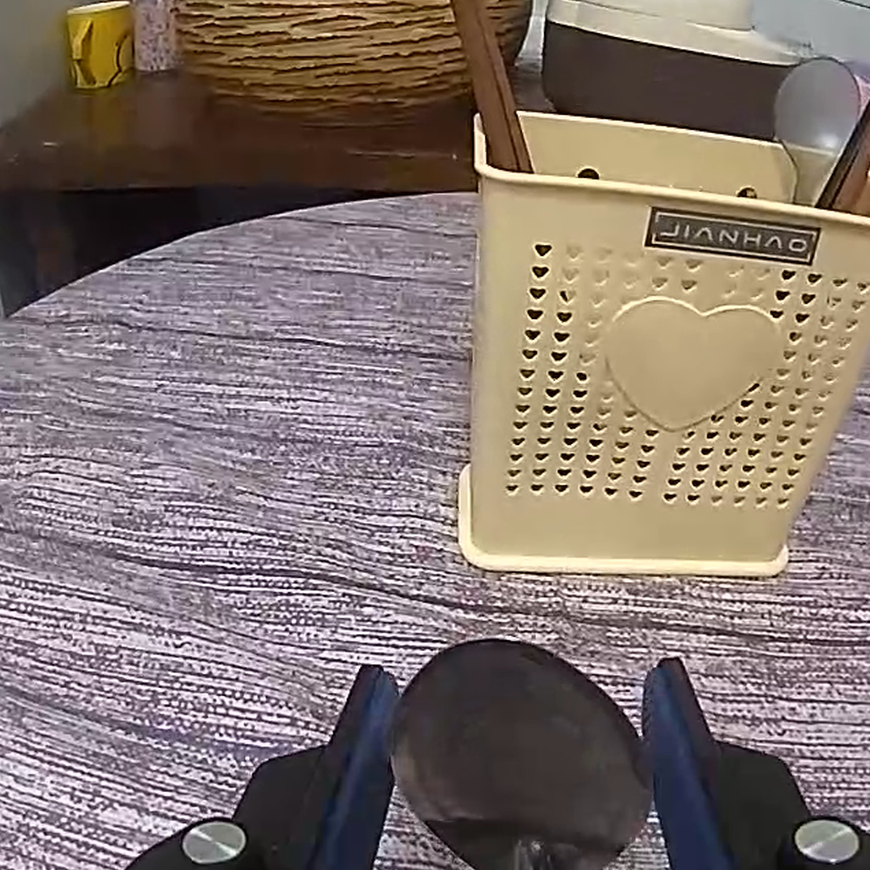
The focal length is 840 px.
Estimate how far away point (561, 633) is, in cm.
29.1
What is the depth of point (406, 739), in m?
0.124
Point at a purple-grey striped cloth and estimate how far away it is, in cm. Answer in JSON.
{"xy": [193, 537], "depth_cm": 30.9}
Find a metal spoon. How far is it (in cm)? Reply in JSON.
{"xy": [515, 763], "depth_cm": 12.0}
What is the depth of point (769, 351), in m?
0.260
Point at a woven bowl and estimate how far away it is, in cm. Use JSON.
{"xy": [358, 30], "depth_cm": 66.2}
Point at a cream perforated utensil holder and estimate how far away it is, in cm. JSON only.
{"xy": [666, 387], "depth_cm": 26.8}
